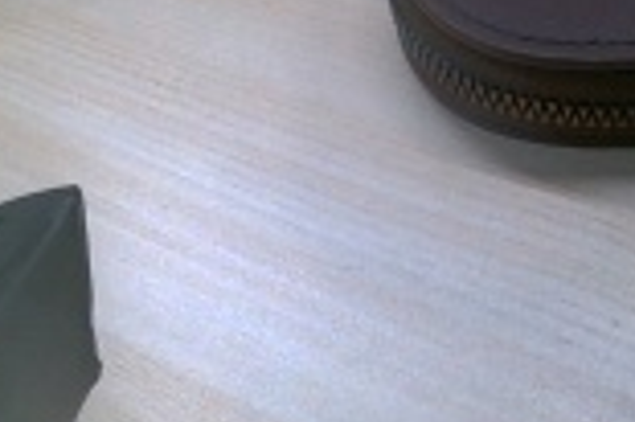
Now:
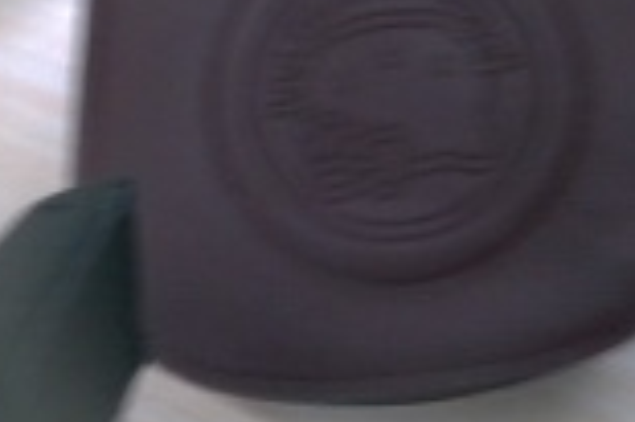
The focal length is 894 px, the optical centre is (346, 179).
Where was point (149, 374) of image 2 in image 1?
[435, 167]
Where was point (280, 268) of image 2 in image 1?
out of view
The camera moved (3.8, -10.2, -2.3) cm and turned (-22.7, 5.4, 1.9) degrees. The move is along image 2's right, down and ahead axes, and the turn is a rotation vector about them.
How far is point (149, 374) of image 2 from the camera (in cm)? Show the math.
In image 1: (435, 167)
Lens distortion: small
Corrected for the turn = (435, 167) rotated by (22.7, -5.4, -1.9) degrees = (347, -210)
Shift in y = -210 - 374 = -584 px
Pixels from centre = -210 - 179 = -389 px
Depth = (focal length × move down - pixels from centre × move ahead) / shift = (894 × (-10.2) - (-389) × (-2.3)) / (-584) = (-9118.8 - 894.7) / (-584) = -10013.5 / (-584) = 17.1 cm
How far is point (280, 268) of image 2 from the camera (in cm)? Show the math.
In image 1: out of view, so can't triangulate
Depth by eye ≈ 14.2 cm
